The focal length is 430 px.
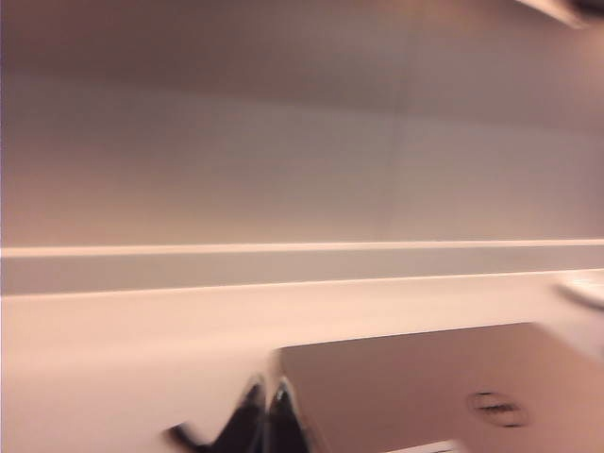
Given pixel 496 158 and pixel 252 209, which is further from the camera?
pixel 496 158

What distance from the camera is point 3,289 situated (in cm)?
46.0

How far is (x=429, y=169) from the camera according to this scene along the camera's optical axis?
0.610m

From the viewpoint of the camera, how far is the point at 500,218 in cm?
68.7

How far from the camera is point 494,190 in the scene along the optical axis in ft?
2.175

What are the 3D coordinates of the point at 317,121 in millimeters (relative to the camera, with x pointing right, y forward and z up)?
(9, 529, 131)

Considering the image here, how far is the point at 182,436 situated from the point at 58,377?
0.129 m

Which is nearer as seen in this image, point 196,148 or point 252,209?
point 196,148

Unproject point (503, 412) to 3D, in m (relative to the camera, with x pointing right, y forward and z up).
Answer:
(0.157, 0.351, -0.151)

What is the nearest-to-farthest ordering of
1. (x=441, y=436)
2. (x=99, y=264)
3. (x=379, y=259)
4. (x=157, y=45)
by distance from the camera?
(x=441, y=436)
(x=157, y=45)
(x=99, y=264)
(x=379, y=259)

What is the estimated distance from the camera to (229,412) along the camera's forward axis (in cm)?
34.5

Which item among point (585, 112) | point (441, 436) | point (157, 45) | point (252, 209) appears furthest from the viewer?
point (585, 112)

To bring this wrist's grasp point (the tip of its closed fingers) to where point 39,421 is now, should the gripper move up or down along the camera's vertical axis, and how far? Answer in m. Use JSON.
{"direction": "down", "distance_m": 0.105}

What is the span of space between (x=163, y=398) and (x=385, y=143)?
1.312 feet

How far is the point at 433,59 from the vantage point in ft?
1.813

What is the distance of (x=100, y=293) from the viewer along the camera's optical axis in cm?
49.2

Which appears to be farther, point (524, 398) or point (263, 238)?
point (263, 238)

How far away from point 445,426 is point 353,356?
0.329ft

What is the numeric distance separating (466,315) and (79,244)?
0.472 metres

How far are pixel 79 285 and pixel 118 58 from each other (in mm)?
251

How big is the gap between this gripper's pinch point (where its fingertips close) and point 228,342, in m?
0.356

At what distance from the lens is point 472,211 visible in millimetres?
662

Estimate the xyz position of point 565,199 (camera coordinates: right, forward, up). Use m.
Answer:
(0.428, 0.721, 0.047)

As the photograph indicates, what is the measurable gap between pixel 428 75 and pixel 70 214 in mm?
464

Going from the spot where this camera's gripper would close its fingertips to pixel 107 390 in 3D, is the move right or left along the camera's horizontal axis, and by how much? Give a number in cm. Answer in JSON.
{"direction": "left", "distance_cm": 15.7}

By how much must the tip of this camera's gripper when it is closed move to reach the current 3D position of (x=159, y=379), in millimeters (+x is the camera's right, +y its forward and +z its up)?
(-121, 276, -93)

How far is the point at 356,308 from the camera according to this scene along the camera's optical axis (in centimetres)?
52.8
